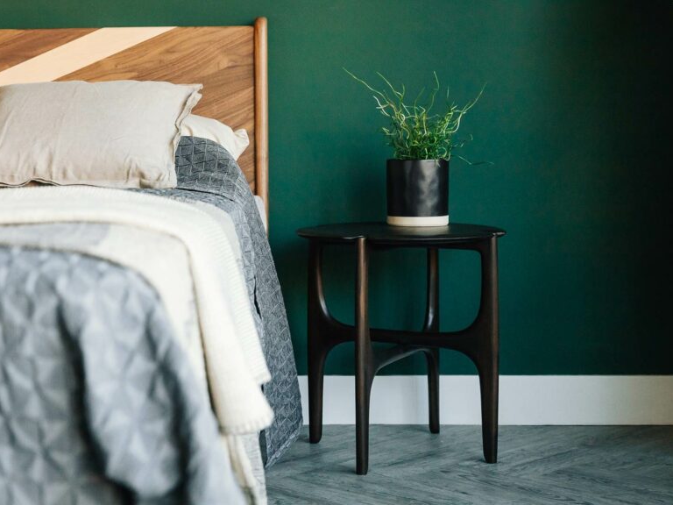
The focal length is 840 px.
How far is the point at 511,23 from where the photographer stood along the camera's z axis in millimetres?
2545

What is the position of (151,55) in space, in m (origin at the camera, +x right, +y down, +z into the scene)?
(-0.57, -0.60, 2.57)

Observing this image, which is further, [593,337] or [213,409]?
[593,337]

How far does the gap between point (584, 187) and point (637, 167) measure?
0.17 metres

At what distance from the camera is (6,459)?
1136mm

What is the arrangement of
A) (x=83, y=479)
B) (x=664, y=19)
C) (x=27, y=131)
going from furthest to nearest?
(x=664, y=19)
(x=27, y=131)
(x=83, y=479)

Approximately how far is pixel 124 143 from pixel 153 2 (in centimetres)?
72

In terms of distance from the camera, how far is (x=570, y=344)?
102 inches

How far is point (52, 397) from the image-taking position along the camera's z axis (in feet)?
3.63

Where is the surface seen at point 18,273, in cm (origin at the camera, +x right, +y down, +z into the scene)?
(-43, 3, 112)

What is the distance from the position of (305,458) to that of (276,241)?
0.71 meters

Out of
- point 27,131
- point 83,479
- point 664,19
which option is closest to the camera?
point 83,479

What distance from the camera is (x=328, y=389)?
2.59m

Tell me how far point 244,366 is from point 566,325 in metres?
1.55

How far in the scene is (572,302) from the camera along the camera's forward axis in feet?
8.47

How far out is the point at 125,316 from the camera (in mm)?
1113

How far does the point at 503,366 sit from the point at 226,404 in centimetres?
151

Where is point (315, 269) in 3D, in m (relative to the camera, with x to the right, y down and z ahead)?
(-0.06, 0.05, 2.33)

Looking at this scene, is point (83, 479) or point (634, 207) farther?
point (634, 207)

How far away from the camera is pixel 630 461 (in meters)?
2.18

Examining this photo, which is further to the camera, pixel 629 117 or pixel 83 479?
pixel 629 117

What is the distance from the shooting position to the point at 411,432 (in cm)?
247

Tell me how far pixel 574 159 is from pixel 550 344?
0.57 metres
